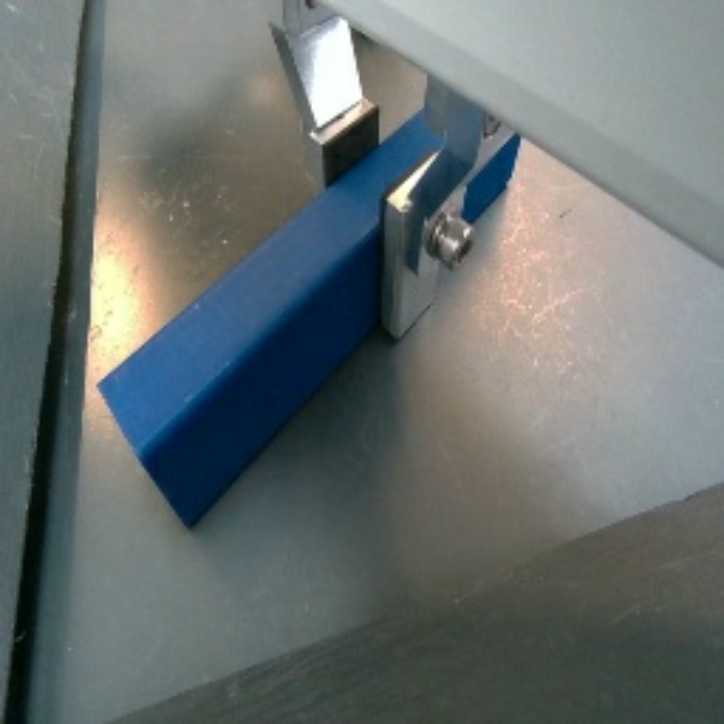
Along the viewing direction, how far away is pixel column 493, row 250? 16 cm.
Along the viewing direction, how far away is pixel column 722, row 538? 9 cm.
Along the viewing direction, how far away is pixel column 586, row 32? 6 cm.
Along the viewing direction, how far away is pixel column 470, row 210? 16 cm.
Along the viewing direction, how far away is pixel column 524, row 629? 8 cm.
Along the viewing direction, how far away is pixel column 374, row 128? 15 cm.
